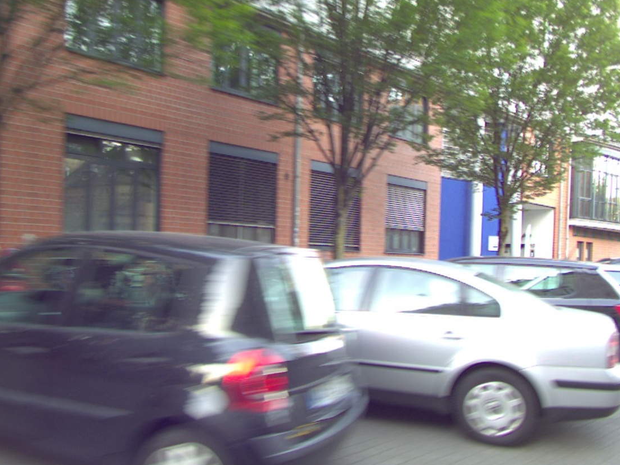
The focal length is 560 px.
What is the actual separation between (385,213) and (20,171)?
11572mm

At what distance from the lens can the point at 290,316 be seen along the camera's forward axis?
3.12 m

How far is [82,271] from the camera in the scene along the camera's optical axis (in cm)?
329

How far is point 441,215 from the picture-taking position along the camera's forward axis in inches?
916

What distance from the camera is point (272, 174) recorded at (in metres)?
15.4

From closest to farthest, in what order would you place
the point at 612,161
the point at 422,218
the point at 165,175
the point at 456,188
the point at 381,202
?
the point at 165,175 < the point at 381,202 < the point at 422,218 < the point at 456,188 < the point at 612,161

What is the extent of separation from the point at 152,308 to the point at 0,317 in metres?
1.31

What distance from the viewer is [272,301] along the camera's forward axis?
3161mm

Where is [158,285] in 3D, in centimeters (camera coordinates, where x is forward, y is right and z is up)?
(308, -86, -29)

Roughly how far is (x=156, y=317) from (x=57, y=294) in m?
0.77

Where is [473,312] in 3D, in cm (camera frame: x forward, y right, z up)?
(481, 135, -65)

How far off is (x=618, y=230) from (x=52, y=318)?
3688 centimetres

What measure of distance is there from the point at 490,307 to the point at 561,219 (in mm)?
26282

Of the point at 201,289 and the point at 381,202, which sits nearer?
the point at 201,289

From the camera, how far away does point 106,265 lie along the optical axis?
10.8 feet

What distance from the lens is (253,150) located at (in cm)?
1485

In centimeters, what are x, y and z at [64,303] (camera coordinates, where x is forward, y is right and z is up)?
(336, -154, -42)

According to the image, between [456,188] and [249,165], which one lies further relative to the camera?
[456,188]

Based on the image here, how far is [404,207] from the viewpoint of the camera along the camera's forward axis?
19740 mm

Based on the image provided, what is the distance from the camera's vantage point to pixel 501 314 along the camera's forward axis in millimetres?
4733

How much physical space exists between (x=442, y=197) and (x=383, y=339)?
62.7 ft

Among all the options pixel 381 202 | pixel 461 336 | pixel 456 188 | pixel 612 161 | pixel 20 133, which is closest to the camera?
pixel 461 336

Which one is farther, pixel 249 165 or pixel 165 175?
pixel 249 165
